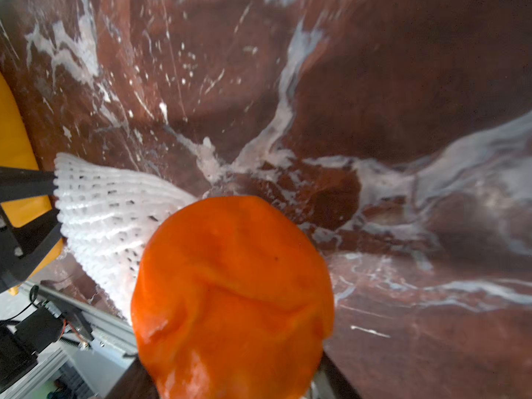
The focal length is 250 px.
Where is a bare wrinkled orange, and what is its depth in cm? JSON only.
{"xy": [232, 310], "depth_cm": 7.0}
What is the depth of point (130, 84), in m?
0.138
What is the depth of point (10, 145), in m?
0.209
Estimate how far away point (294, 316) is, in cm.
7.3
